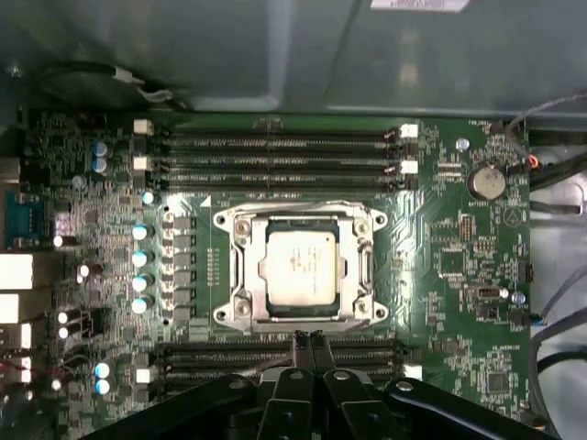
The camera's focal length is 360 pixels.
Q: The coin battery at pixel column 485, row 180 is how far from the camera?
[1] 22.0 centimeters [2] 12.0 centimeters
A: 1
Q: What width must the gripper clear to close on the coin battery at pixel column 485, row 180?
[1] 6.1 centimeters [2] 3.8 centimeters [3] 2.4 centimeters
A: 3
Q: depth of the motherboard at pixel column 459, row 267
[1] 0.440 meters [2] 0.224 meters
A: 2
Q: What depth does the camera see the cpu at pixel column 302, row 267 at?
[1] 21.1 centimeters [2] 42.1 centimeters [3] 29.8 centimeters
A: 1
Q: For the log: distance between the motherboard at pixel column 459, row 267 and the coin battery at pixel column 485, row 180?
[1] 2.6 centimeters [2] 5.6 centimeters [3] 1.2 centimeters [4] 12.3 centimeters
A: 2
